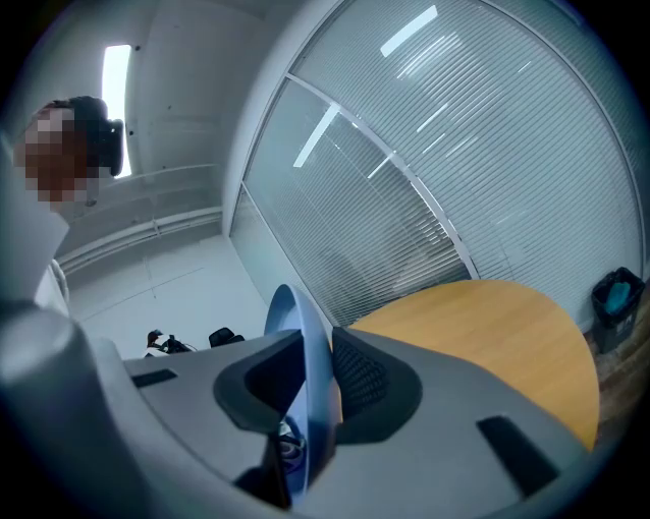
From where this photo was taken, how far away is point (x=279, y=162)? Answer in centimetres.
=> around 103.2 cm
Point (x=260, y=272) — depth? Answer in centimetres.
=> around 185.1 cm
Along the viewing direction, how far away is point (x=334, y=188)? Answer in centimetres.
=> around 84.8 cm
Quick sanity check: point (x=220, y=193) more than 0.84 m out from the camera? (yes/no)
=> yes
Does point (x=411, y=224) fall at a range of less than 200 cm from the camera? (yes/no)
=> yes
